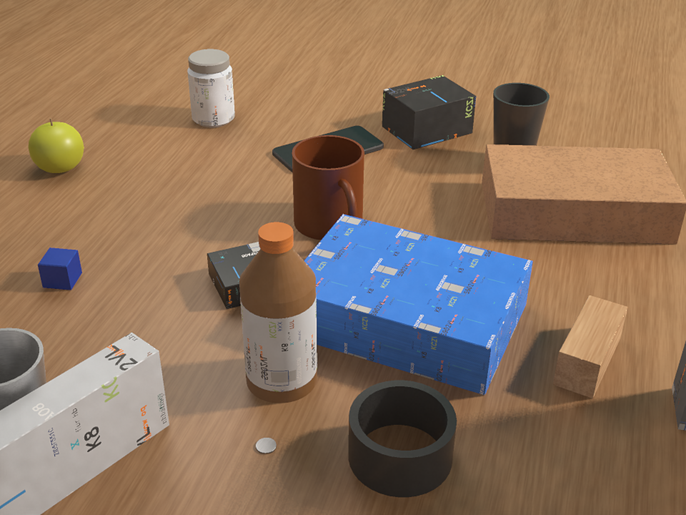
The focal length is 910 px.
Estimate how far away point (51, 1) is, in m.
1.73
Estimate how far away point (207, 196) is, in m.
1.15
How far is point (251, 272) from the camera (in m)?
0.79
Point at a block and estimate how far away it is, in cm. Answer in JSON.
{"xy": [589, 346], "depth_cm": 85.6}
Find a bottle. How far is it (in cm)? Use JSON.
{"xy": [279, 319], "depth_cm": 79.2}
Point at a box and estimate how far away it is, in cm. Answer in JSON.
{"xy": [428, 111], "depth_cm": 123.6}
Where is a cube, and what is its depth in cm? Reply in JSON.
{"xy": [60, 268], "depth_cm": 97.3}
